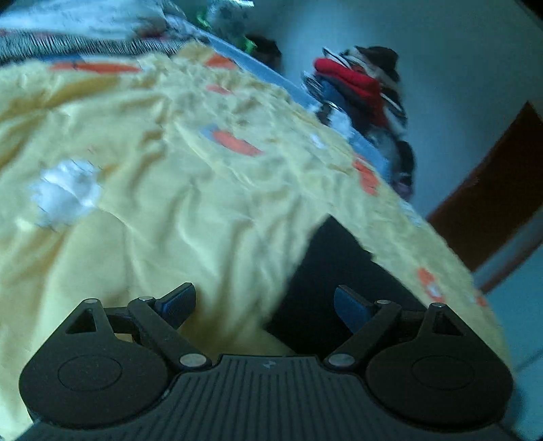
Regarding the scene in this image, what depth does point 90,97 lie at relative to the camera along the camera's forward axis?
0.211 metres

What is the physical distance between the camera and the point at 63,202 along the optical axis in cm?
13.7

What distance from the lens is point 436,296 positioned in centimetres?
39.4

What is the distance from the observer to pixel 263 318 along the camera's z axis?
182mm

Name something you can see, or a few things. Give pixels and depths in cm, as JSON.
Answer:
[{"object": "yellow bed", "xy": [170, 204], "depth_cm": 20.1}]

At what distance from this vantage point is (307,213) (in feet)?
1.022

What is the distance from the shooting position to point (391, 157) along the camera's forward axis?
1.823 meters

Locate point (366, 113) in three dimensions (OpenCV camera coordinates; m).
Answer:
(0.693, -0.827, 1.605)

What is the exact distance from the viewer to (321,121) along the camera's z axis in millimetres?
842

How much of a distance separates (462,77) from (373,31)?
975 mm

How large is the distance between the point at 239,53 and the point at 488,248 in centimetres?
281.2

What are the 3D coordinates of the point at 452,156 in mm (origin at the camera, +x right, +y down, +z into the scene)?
(1749, -683, 1899)

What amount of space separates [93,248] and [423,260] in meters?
0.557

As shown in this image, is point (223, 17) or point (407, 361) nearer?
point (407, 361)

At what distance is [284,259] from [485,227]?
2.739 metres

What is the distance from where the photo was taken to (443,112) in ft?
5.896

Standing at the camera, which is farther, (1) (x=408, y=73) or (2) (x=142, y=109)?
(1) (x=408, y=73)
